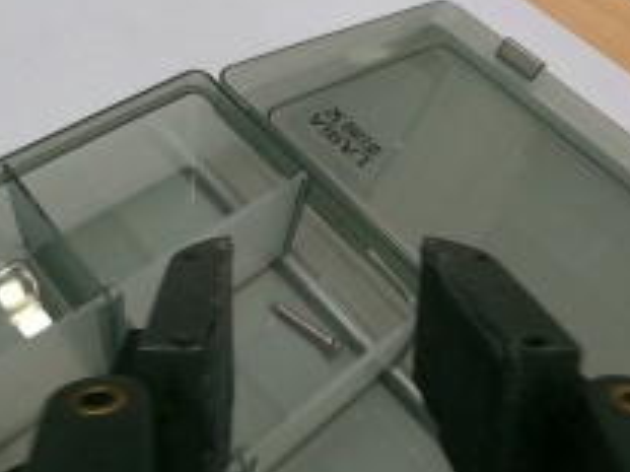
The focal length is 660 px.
Along the viewing direction, how far away is the point at (421, 47)? Answer in a sentence.
=> The camera is 27.0 centimetres from the point at (421, 47).
distance the point at (421, 47) and the point at (19, 53)
Tell me briefly.
=> Roughly 15.5 centimetres.
The small metal screw @ (305, 327) closer than 29 centimetres to the lens? (Y/N)
=> Y
Where along the depth axis is the point at (71, 214), counting from the camera? Answer in a sentence.
=> I'd estimate 19.6 centimetres.
